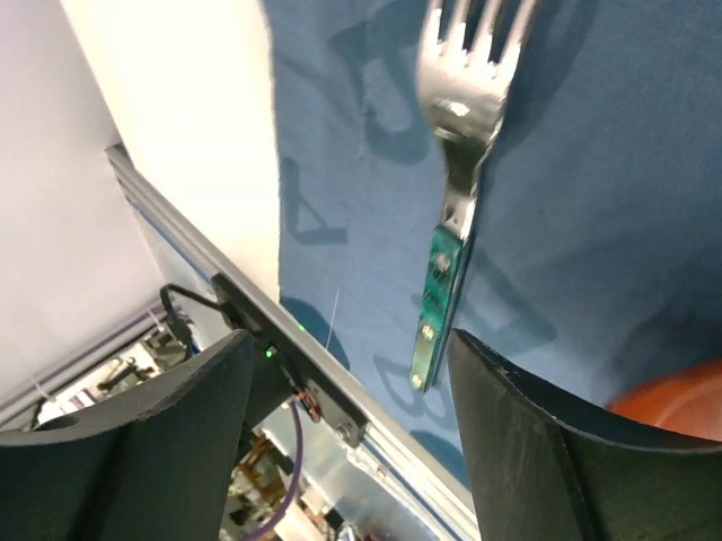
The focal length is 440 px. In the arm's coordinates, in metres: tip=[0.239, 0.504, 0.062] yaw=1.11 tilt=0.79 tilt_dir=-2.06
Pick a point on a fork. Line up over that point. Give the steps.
Fork: pixel (463, 87)
Spot straight below the gripper: (421, 276)
Error right in the image ≈ 0.006 m
Error up in the image ≈ 0.077 m
Image right, in the arm's axes = (cos(yaw), sin(yaw)) = (cos(1.11), sin(1.11)) = (0.445, 0.896)
Image up, in the arm's axes = (-sin(yaw), cos(yaw)) = (-0.896, 0.445)
Move = error right × image right + error up × image up = 0.006 × (0.445, 0.896) + 0.077 × (-0.896, 0.445) = (-0.066, 0.040) m
Target = tip + move = (0.239, 0.504) + (-0.066, 0.040) = (0.173, 0.544) m
Distance to move = √((-0.066)² + 0.040²) = 0.077 m
Lined up before the move (within 0.02 m)? 0.077 ≥ 0.02, so no
